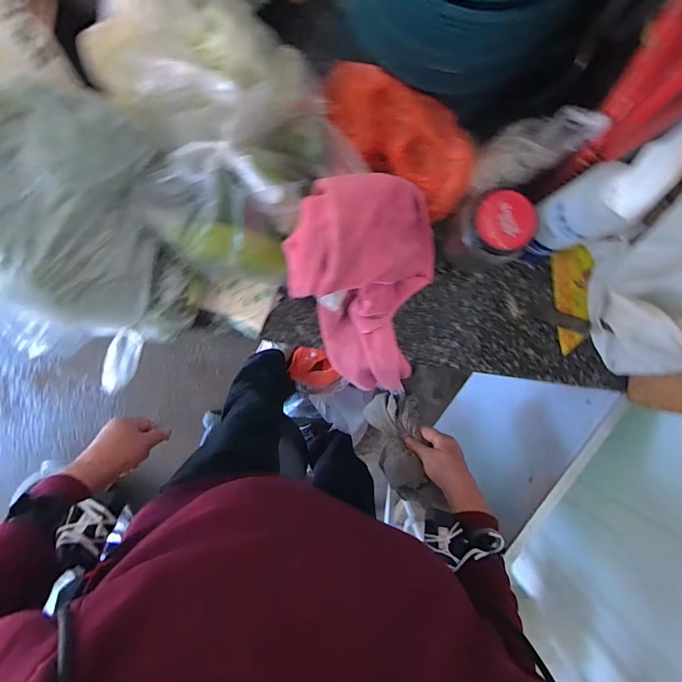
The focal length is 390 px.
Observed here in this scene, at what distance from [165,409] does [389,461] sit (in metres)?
0.90

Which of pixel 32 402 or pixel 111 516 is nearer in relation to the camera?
pixel 111 516

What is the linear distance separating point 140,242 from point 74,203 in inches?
2.95

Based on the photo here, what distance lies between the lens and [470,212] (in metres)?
0.43

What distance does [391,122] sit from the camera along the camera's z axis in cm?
44.7

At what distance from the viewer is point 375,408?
66.4 cm

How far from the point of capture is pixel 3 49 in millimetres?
342

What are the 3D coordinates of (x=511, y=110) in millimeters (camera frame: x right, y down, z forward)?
(201, -272, 464)

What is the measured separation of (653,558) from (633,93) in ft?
2.14

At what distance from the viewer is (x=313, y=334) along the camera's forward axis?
0.54m

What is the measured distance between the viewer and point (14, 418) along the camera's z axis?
1.27 metres

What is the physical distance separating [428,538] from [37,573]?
41.6 centimetres

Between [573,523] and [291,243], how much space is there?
783mm

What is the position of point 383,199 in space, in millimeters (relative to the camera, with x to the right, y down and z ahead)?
(44, -147, 409)

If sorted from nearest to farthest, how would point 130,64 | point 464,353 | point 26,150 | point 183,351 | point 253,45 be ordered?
point 26,150
point 130,64
point 253,45
point 464,353
point 183,351

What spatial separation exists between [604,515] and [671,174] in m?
0.63

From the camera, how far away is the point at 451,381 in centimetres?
132.4

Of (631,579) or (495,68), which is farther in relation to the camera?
(631,579)

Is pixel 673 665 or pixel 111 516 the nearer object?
pixel 111 516

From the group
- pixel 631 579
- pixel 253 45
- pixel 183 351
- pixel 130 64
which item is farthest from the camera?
pixel 183 351

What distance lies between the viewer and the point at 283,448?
1.04m

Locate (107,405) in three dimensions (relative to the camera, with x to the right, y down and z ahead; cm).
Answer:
(-76.3, 21.1, 128.6)

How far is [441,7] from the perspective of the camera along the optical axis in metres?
0.33
